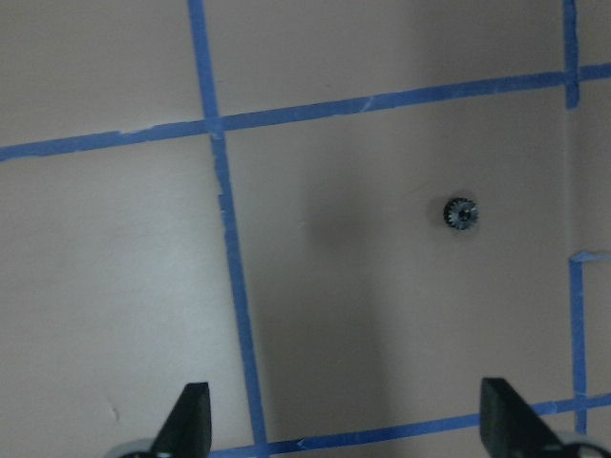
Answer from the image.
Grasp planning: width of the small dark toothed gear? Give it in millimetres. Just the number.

22

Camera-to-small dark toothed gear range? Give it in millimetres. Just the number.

305

